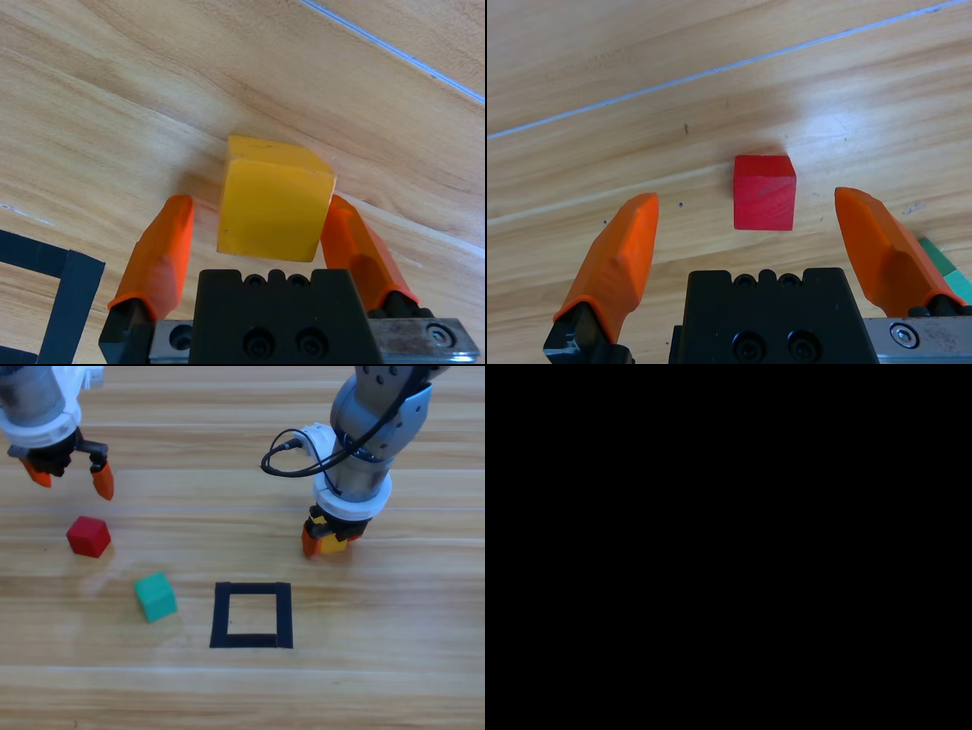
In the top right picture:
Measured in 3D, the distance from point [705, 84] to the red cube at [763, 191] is 0.084 metres.
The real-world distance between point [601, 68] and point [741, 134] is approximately 0.107 metres.
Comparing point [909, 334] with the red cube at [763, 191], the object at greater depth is the red cube at [763, 191].
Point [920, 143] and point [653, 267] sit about 0.240 metres from each other.
